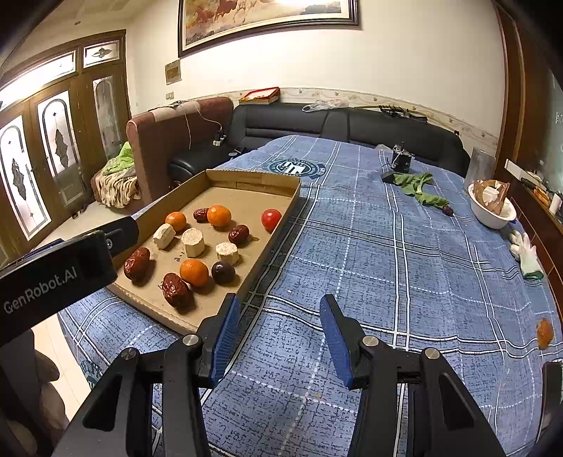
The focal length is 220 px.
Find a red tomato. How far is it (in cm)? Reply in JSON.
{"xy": [270, 216], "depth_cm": 29.5}
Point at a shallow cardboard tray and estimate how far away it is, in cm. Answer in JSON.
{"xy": [247, 192], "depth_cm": 40.1}
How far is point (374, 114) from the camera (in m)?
1.157
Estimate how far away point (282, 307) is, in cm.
20.8
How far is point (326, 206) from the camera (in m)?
0.363
